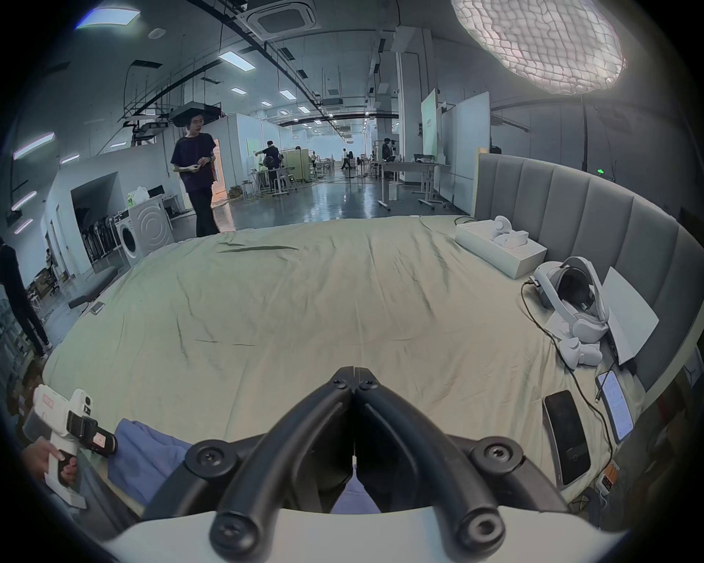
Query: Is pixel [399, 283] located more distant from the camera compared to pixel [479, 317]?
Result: yes
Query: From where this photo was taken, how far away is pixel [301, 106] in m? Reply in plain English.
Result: Roughly 5.34 metres.
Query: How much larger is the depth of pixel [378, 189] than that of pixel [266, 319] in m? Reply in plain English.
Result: By about 4.16 metres.
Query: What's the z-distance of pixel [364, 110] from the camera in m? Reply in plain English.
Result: About 5.47 metres from the camera.
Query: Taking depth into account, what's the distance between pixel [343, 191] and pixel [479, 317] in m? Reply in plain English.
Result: Just about 4.81 metres.
